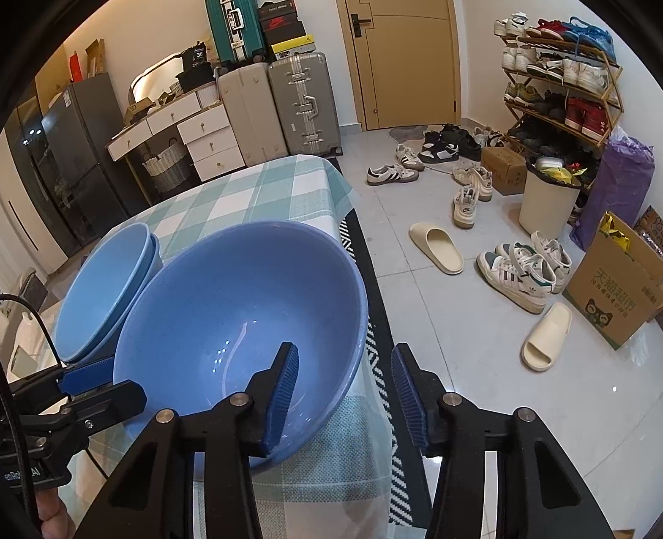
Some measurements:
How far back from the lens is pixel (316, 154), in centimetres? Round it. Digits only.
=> 184
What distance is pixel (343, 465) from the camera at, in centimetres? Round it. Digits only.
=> 16
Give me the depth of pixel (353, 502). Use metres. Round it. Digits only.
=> 0.13
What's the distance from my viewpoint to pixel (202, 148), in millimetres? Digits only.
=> 1687
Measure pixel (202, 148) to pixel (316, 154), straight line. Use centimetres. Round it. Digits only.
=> 91
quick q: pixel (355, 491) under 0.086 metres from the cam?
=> no
